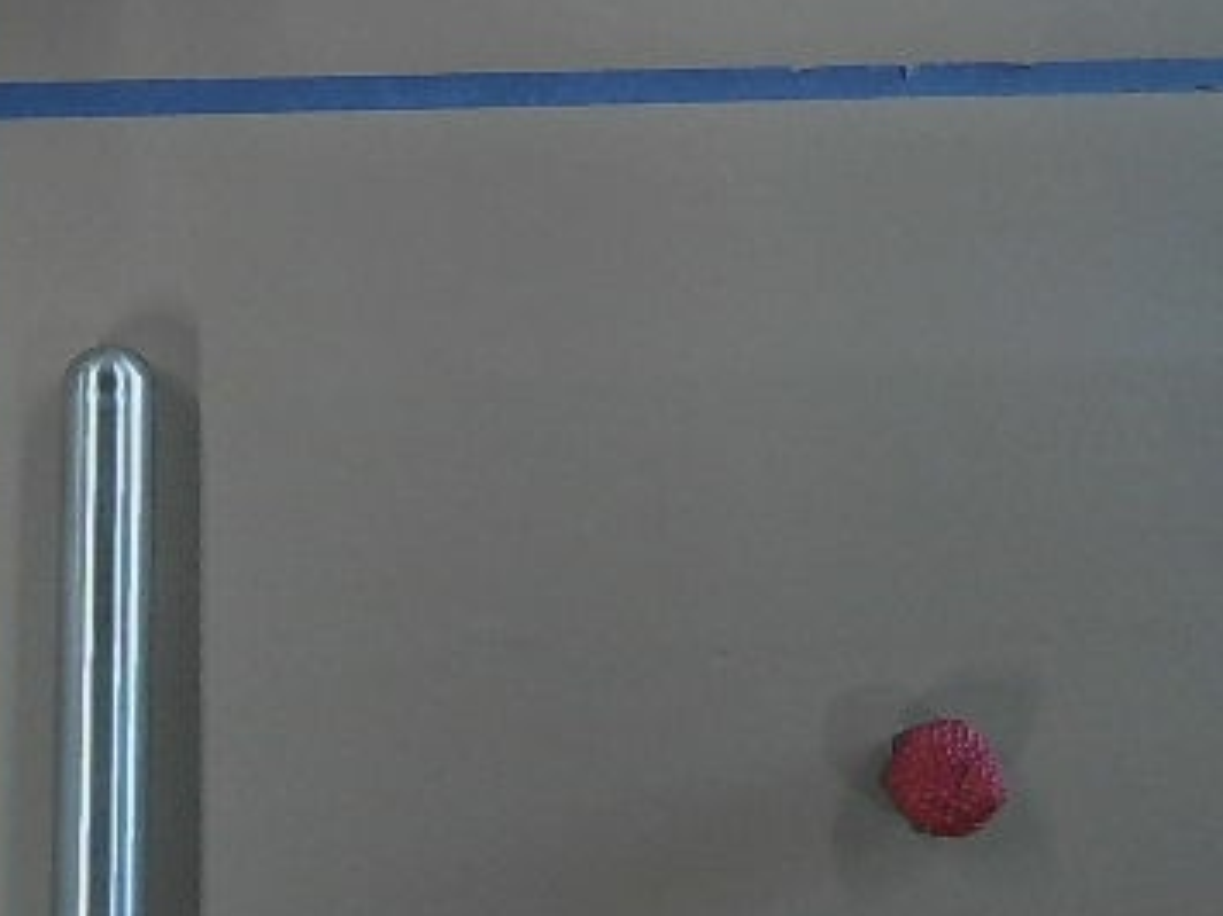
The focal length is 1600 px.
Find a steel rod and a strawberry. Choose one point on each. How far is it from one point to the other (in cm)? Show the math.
Steel rod: pixel (98, 745), depth ~ 40.8 cm
Strawberry: pixel (938, 773), depth ~ 41.9 cm
Gap in the image plane ~ 21.8 cm
Depth gap = 41.9 - 40.8 = 1.1 cm
Total distance = sqrt(gap in the image plane**2 + depth gap**2) = sqrt(21.8**2 + 1.1**2) = 21.8 cm
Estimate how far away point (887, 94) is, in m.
0.451
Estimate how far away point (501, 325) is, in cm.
43.9
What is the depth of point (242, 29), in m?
0.436
